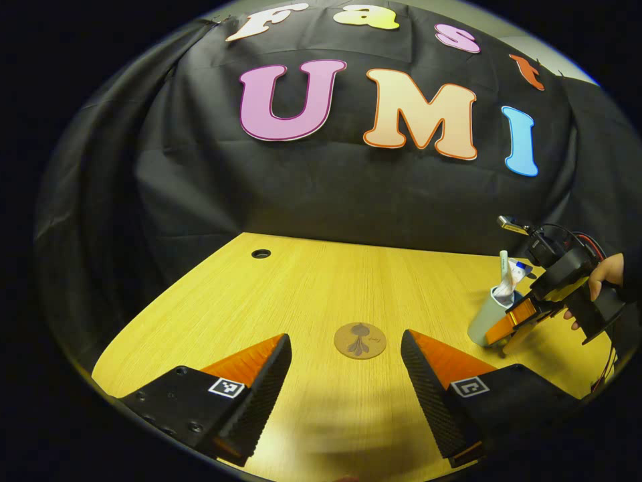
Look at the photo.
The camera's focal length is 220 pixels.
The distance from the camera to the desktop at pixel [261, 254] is 57.7 centimeters.
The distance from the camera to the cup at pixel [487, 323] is 23.4 centimeters.
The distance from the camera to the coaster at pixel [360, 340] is 30.4 centimeters.
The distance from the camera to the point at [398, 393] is 20.1 centimeters.
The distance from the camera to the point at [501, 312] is 21.4 centimeters.
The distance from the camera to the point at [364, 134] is 49.5 centimeters.
